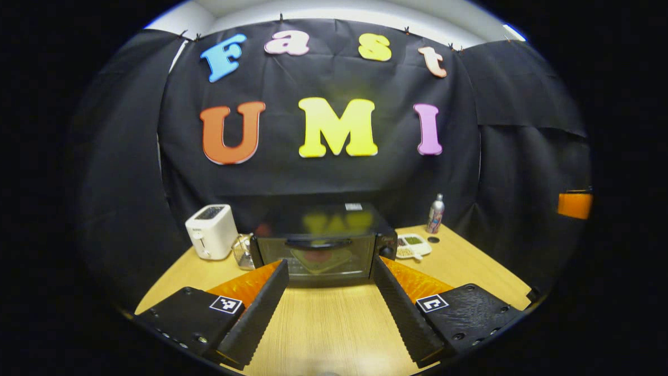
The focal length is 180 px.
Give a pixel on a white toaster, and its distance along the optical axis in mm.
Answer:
[212, 230], 425 mm

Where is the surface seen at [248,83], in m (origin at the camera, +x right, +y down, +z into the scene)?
(-0.370, -0.513, 0.584)

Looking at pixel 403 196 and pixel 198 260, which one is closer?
pixel 198 260

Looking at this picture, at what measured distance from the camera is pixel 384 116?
721 millimetres

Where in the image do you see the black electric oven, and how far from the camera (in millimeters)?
(323, 245), 325 millimeters

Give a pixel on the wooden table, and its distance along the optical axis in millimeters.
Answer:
[334, 322], 277 millimeters

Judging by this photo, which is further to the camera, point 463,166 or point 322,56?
point 463,166

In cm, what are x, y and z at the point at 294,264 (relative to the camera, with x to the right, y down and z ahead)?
(-8.8, 19.4, 36.4)

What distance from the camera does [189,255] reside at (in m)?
0.44

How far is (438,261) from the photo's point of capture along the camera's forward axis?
0.45 m

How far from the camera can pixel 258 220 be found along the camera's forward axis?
0.71 metres

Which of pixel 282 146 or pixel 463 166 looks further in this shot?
pixel 463 166

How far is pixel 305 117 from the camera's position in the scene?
669 mm

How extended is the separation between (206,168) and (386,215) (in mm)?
834

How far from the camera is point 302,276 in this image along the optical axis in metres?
0.38

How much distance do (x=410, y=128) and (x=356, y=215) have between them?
0.56m

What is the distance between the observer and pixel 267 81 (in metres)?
0.60

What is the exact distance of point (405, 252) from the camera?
0.50 m

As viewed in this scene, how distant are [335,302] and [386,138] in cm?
71.6

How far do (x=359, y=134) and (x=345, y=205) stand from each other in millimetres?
381

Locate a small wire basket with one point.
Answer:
(242,251)
